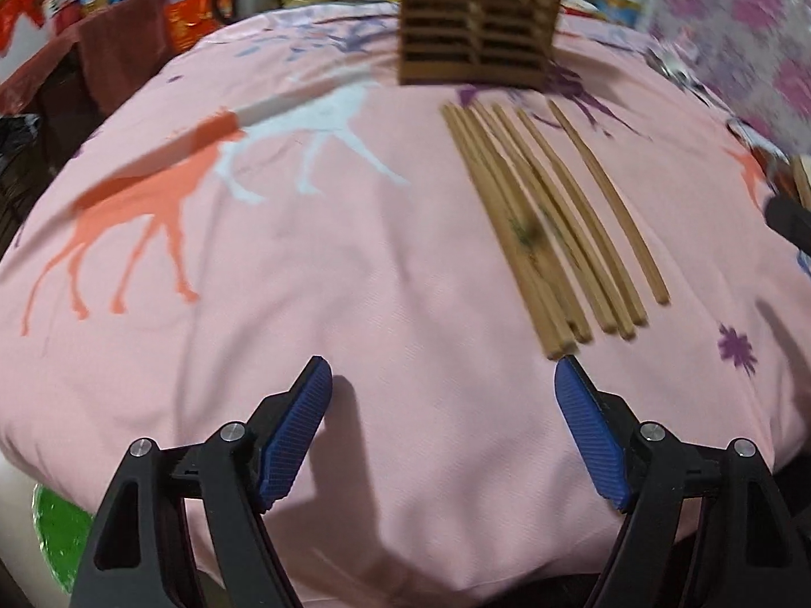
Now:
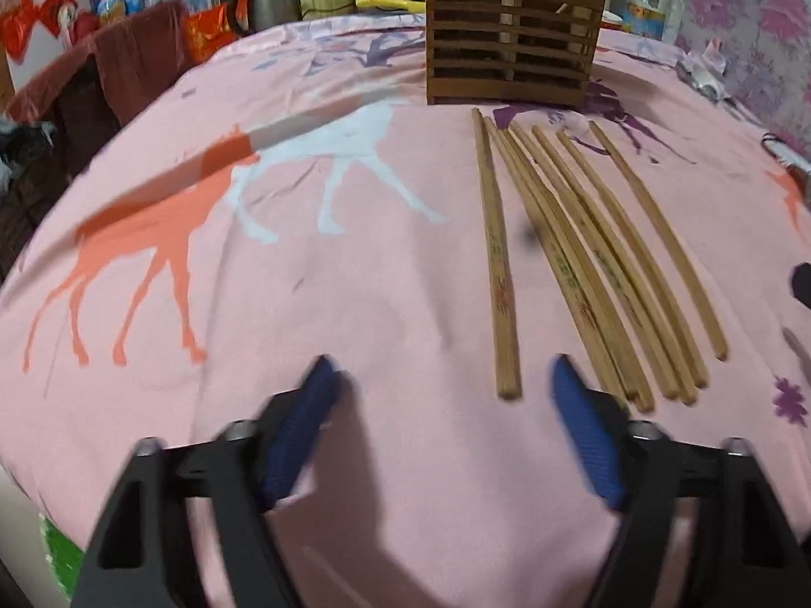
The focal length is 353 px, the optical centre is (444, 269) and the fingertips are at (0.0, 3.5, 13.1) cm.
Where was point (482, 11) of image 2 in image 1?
[450, 1]
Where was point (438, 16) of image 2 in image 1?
[409, 6]
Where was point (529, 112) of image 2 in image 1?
[491, 91]
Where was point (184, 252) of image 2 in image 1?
[177, 216]
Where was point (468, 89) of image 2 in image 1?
[437, 72]
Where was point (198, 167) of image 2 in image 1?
[188, 143]
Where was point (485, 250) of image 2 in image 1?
[444, 208]
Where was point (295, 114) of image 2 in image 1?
[277, 95]
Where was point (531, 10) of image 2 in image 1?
out of view
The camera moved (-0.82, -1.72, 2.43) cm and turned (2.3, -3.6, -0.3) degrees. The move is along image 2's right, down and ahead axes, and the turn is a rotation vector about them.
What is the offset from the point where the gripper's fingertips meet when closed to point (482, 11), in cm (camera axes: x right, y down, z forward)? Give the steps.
Same point in image 1: (450, 1)
Lens distortion: too large to triangulate
Depth ≈ 21.8 cm
Right of the camera ≈ 2.9 cm
Down from the camera ≈ -19.8 cm
From the fingertips = (right, down, depth) - fingertips = (2.9, -19.8, 21.8) - (0.0, 3.5, 13.1) = (2.9, -23.3, 8.7) cm
Between the fingers? no
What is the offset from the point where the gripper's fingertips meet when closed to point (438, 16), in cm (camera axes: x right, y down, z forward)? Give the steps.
Same point in image 1: (409, 6)
Lens distortion: too large to triangulate
Depth ≈ 22.1 cm
Right of the camera ≈ -0.5 cm
Down from the camera ≈ -19.4 cm
From the fingertips = (right, down, depth) - fingertips = (-0.5, -19.4, 22.1) - (0.0, 3.5, 13.1) = (-0.5, -22.9, 9.0) cm
Between the fingers? no
